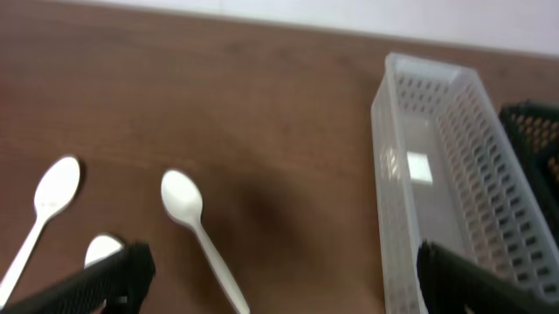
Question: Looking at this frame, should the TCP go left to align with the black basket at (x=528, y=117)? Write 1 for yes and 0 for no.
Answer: 0

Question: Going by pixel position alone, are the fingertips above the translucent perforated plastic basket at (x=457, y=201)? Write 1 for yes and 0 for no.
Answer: 0.

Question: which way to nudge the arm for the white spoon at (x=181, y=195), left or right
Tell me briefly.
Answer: It's left for the white spoon at (x=181, y=195).

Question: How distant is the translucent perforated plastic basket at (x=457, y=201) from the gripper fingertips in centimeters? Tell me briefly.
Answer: Distance is 35.1 centimetres.

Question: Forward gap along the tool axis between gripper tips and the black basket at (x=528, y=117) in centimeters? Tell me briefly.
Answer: Around 28.9 centimetres to go.

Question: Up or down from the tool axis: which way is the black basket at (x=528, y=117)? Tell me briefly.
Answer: The gripper should go down.

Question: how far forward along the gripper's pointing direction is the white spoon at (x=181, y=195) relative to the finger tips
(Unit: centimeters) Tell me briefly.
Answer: 19.0 centimetres forward.

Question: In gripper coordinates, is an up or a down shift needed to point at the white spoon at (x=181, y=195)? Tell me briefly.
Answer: Shift down.

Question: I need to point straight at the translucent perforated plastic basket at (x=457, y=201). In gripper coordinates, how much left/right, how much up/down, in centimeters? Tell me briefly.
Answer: The gripper should go 22.6 centimetres right and 13.8 centimetres down.

